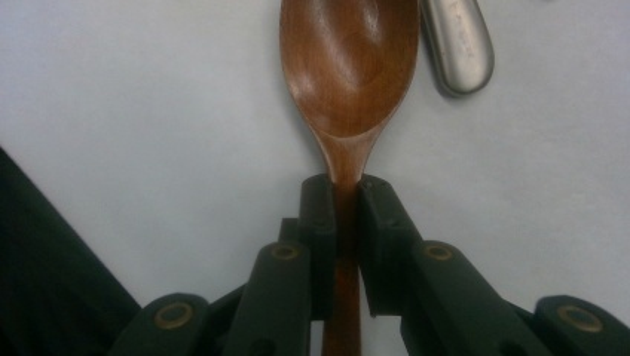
When you look at this picture and think about how far things are from the camera, which would you say is nearer, the white table at (147, 111) or the wooden spoon at (349, 66)?
Answer:
wooden spoon
Depth of pixel (125, 68) from the viewer? Give it in centimeters.
Answer:
11
What's the depth of pixel (442, 157) in this frame? Give it in centimeters.
Answer:
11
Calculate the distance from the white table at (147, 111) to the wooden spoon at (349, 66). Give it in centimeters.
Answer:
7
